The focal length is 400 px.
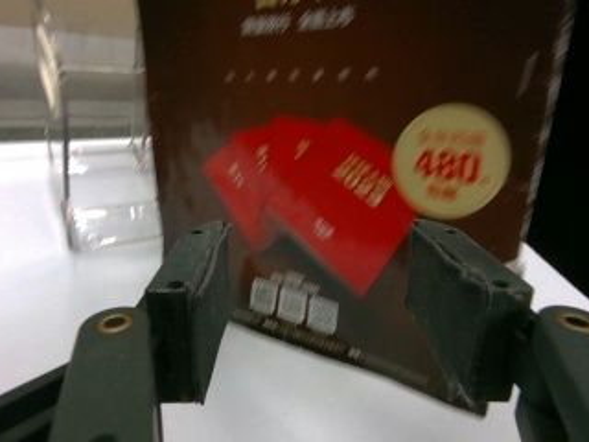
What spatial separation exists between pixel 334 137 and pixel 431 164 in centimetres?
4.7

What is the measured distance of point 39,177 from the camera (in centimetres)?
35.2

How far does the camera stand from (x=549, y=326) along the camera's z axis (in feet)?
0.211

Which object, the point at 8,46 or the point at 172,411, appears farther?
the point at 8,46

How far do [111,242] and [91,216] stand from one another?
0.115ft

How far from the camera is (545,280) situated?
42.2 cm

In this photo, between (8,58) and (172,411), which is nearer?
(172,411)

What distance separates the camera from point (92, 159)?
1.274 ft

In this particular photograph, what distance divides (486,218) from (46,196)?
0.340 metres

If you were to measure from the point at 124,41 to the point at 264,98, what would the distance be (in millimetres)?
227

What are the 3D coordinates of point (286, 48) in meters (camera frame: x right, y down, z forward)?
(-0.004, -0.083, 0.192)

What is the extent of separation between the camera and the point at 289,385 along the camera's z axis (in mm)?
278

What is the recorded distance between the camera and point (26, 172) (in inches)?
13.85

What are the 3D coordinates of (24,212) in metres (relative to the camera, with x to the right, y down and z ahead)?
(-0.219, -0.007, 0.318)

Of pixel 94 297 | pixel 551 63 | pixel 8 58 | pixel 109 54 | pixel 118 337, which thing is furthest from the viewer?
pixel 8 58

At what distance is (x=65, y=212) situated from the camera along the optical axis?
0.311 m

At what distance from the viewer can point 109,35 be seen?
34.9 cm

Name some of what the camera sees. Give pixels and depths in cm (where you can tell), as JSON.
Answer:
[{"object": "cover", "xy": [358, 166], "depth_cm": 19.3}, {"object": "transparent holder", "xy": [94, 157]}]
